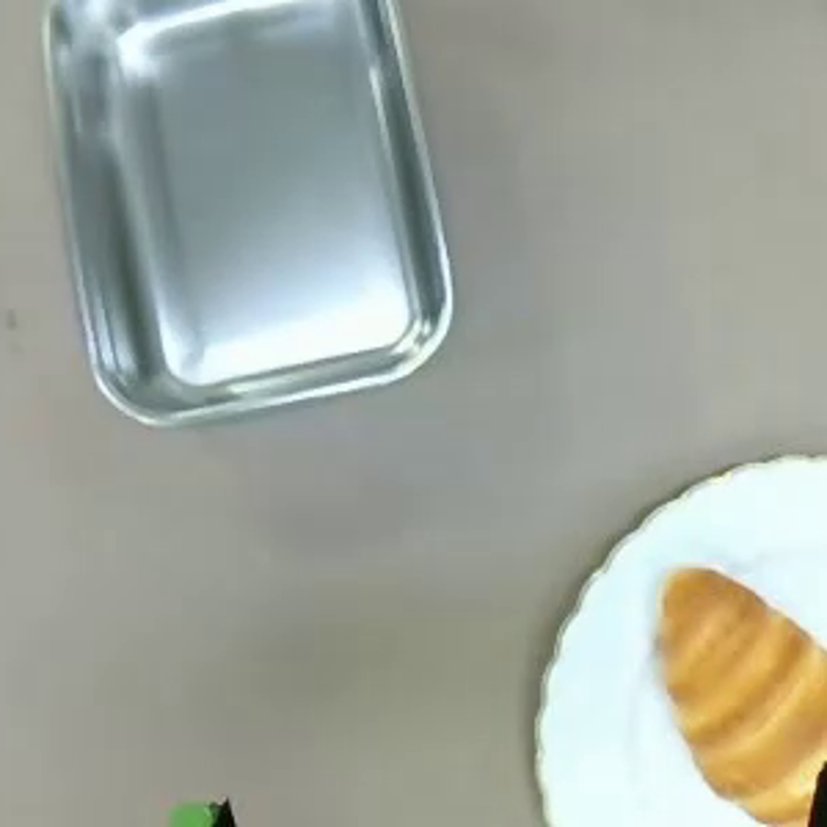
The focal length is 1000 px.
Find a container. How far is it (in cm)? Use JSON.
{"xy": [249, 158], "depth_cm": 37.2}
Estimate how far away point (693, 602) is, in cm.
36.9
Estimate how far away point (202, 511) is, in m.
0.391
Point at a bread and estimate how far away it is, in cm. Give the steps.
Pixel: (764, 698)
Edges: (684, 737), (823, 647)
Apparent size = √((823 - 684)² + (737 - 647)²) = 166 px
Actual size ≈ 6.4 cm
Depth = focal length × actual size / apparent size = 1000 × 6.4 / 166 = 38.6 cm
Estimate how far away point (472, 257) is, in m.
0.382
